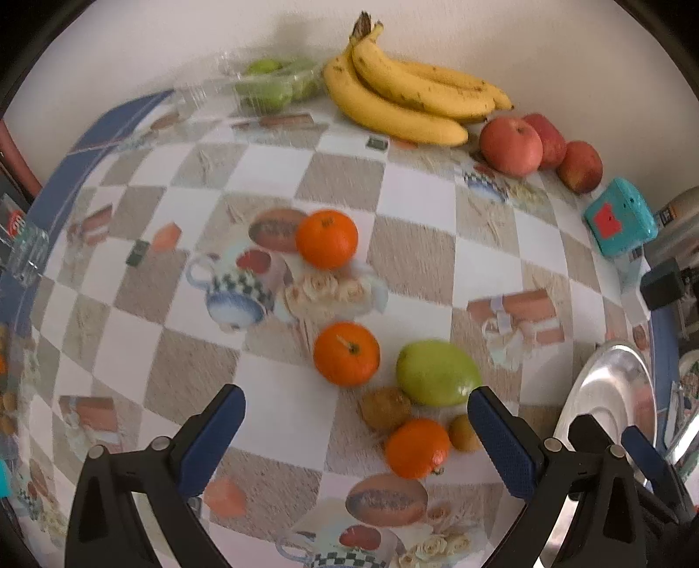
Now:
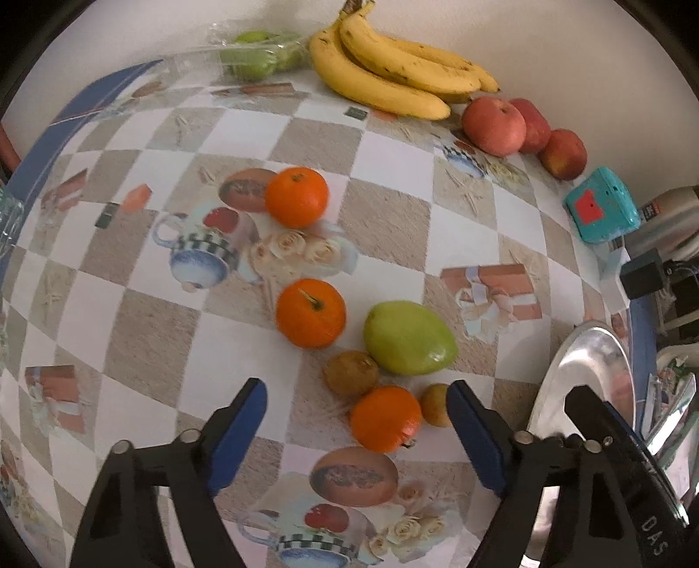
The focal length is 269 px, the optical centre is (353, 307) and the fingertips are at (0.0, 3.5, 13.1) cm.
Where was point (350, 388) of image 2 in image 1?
[384, 422]
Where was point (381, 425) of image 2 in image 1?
[412, 453]
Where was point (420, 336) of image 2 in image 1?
[449, 371]
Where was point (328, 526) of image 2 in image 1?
[361, 544]
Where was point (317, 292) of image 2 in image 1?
[353, 337]
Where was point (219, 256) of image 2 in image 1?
[254, 297]
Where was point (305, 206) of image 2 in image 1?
[336, 250]
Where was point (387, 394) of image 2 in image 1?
[418, 426]
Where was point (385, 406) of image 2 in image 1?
[416, 436]
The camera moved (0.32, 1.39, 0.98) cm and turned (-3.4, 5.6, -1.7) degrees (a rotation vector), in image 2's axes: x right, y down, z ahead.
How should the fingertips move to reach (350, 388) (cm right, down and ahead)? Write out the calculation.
Match in image 1: (384, 422)
Lens distortion: too large to triangulate
Depth by eye ~ 13.0 cm
Right of the camera = (x - centre x) * depth / focal length = (350 - 353) * 13.0 / 269 = -0.1 cm
Down from the camera = (y - centre y) * depth / focal length = (388 - 307) * 13.0 / 269 = 3.9 cm
Offset = (right, down, depth) - fingertips = (-0.1, 3.9, 13.0) - (0.0, 3.5, 13.1) = (-0.1, 0.4, -0.1) cm
Between the fingers? yes
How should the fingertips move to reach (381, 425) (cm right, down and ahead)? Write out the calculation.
Match in image 1: (412, 453)
Lens distortion: too large to triangulate
Depth by eye ~ 11.9 cm
Right of the camera ~ 1.3 cm
Down from the camera ~ 5.6 cm
Offset = (right, down, depth) - fingertips = (1.3, 5.6, 11.9) - (0.0, 3.5, 13.1) = (1.3, 2.1, -1.2) cm
Between the fingers? maybe
